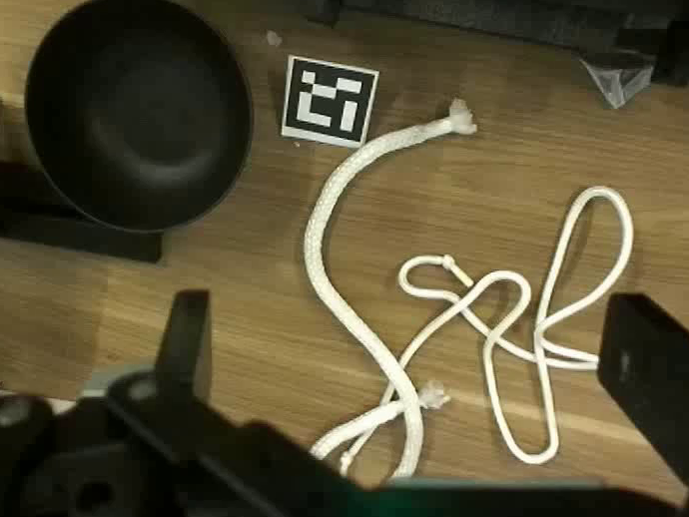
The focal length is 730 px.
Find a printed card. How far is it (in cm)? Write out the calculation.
Pixel: (329, 101)
Edges: (284, 95), (373, 110)
Apparent size = √((373 - 284)² + (110 - 95)²) = 90 px
True size ≈ 6.7 cm
Depth = focal length × true size / apparent size = 730 × 6.7 / 90 = 54.3 cm
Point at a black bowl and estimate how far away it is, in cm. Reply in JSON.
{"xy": [137, 108], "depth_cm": 58.2}
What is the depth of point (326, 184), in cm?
57.6
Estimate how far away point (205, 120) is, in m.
0.575
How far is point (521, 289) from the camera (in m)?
0.577
